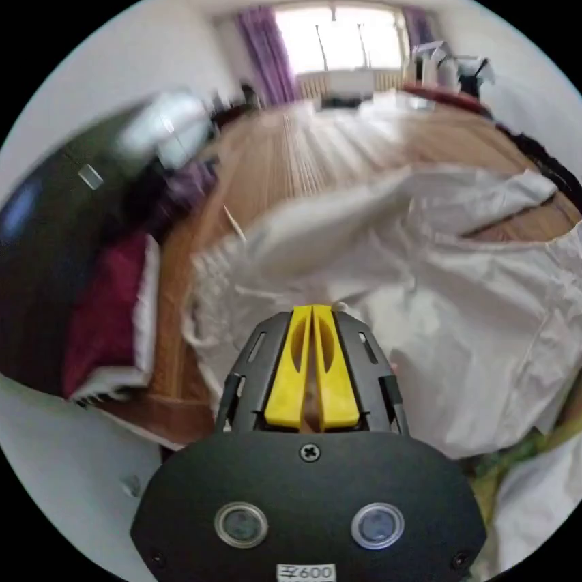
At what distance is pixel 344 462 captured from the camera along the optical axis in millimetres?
38

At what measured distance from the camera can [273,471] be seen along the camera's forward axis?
37 mm

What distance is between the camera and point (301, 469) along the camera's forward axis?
3.7 centimetres

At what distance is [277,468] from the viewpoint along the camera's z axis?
38mm

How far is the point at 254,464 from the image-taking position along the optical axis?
0.127 feet

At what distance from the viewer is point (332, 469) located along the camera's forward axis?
3.7cm
